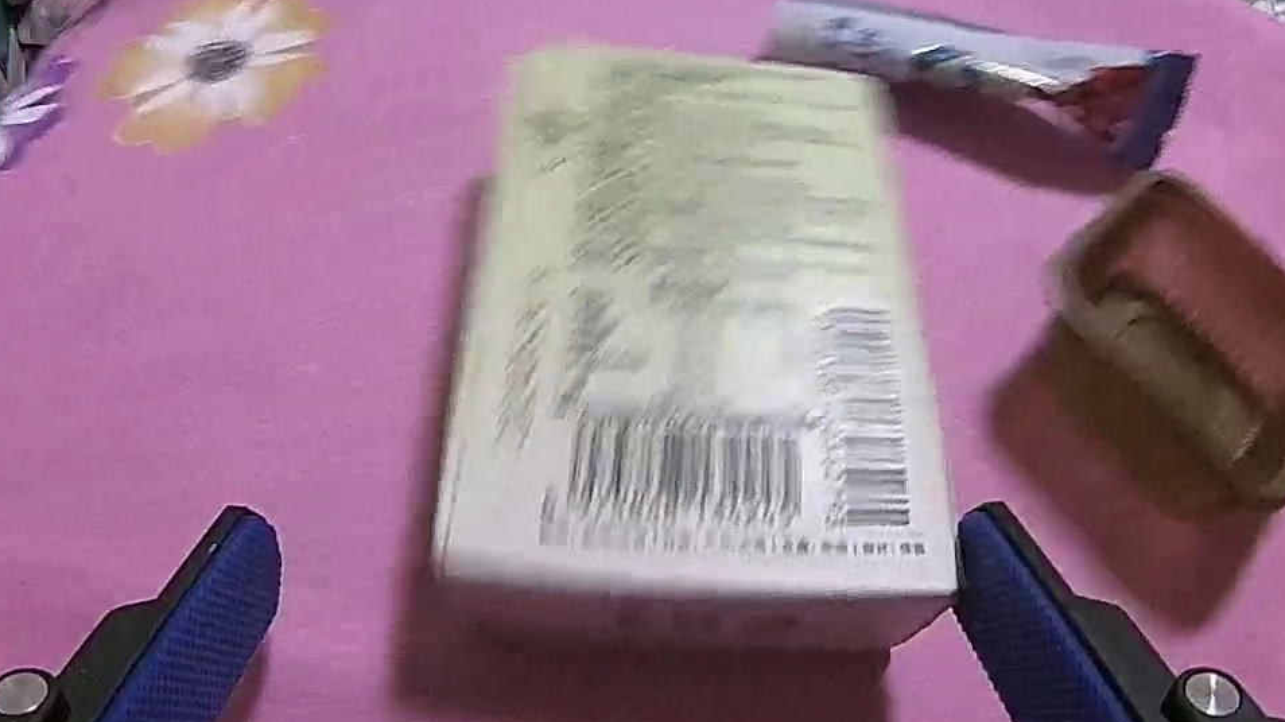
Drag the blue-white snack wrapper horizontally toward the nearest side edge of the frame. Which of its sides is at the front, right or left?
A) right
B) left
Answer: A
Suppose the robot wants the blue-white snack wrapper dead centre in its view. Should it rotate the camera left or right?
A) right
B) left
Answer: A
